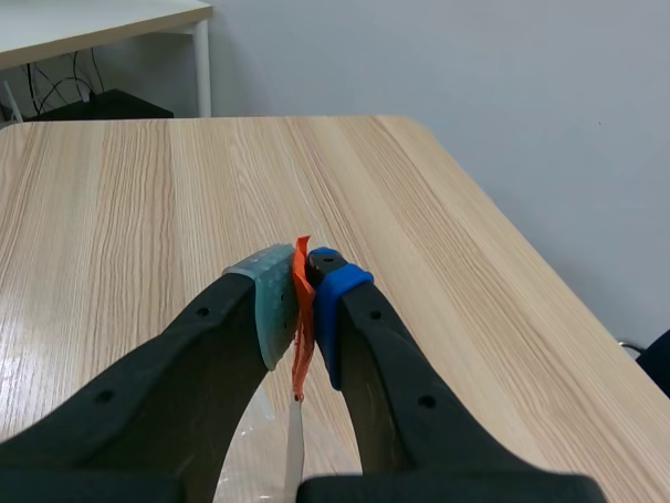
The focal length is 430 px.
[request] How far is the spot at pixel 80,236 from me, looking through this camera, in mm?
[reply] 426 millimetres
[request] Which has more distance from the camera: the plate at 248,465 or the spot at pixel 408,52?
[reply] The spot at pixel 408,52
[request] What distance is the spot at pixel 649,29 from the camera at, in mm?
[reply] 661 millimetres
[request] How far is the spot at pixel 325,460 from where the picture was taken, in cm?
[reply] 30.1 centimetres
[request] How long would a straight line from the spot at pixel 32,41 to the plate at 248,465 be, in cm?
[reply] 80.3 centimetres
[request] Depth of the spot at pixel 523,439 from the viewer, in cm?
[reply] 33.0 centimetres
